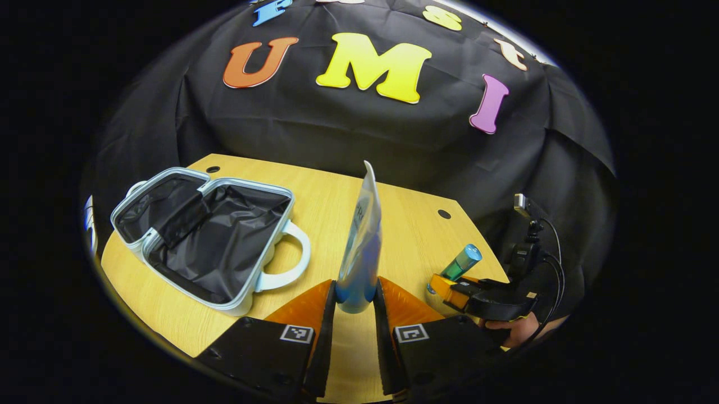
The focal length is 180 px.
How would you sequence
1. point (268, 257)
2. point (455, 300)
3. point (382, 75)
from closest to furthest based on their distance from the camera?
point (455, 300)
point (268, 257)
point (382, 75)

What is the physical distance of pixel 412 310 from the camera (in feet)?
0.28

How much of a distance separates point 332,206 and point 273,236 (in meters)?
0.23

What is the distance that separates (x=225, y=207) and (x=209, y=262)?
6.93 inches

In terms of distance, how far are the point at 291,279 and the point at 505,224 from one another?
0.95 m

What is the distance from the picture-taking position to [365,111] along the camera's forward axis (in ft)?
1.66

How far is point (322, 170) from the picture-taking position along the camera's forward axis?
0.66 m

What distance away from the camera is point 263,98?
1.521 ft

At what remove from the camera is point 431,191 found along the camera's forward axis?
707mm

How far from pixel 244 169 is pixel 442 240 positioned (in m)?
0.71

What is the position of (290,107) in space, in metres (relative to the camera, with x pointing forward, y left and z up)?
(0.496, 0.229, 0.384)

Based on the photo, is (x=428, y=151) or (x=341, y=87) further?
(x=428, y=151)

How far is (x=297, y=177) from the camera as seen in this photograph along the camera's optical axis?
1.875 ft

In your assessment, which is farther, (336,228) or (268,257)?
(336,228)

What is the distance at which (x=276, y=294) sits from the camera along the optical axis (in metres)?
0.23

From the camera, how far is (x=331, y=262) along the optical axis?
319 millimetres

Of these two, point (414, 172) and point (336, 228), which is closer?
point (336, 228)

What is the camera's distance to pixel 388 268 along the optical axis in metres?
0.34

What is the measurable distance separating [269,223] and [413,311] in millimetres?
352

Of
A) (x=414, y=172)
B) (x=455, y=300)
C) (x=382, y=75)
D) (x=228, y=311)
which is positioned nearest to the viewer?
(x=228, y=311)

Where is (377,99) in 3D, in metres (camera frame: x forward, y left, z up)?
(0.477, -0.062, 0.390)

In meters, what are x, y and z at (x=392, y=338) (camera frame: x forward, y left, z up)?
(0.060, -0.016, -0.069)

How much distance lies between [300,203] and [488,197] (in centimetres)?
82.0
